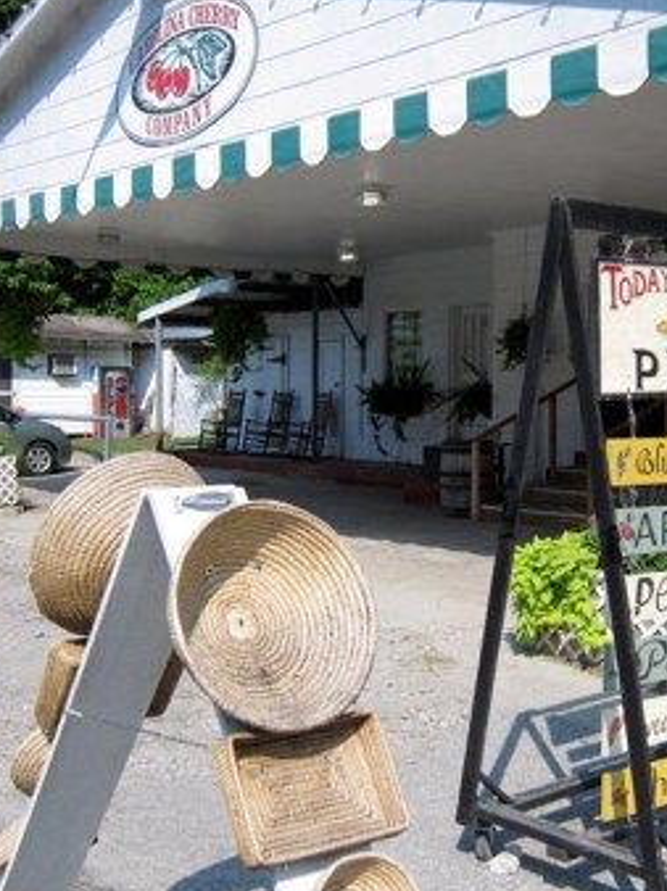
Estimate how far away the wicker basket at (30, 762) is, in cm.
323.2
